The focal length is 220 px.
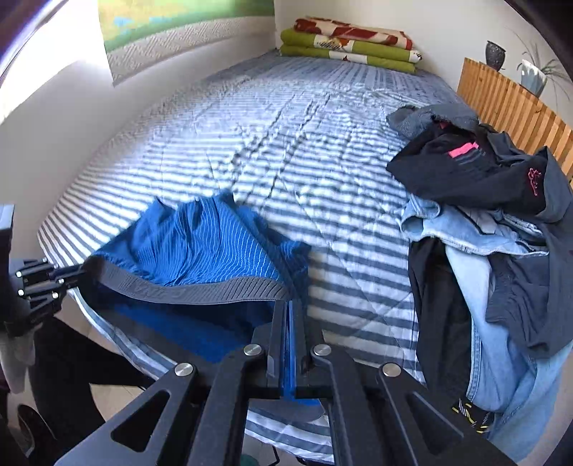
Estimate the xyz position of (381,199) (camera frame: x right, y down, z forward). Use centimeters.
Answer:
(13.9, -7.3, 29.8)

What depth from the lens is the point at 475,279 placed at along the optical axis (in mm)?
170

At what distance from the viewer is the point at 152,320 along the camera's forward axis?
8.27 inches

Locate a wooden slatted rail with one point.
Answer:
(509, 108)

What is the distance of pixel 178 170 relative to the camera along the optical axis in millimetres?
381

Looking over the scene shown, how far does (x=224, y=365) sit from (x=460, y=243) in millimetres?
253

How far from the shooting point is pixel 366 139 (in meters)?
0.380

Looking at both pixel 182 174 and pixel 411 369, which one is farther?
pixel 182 174

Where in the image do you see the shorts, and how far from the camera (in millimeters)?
(211, 244), 249 millimeters

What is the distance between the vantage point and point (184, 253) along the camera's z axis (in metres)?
0.251

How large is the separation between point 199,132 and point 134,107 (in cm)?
52.6

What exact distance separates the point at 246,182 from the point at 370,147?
9.56 inches

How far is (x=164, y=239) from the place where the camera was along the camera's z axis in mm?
258

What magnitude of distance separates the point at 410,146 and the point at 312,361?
33.8 cm

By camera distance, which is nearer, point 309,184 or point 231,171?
point 309,184

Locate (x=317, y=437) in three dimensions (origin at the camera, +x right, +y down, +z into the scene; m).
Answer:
(0.028, 0.173, 0.146)

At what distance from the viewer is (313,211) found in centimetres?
29.4

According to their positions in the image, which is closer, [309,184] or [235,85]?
[309,184]

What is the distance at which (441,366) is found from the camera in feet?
0.501
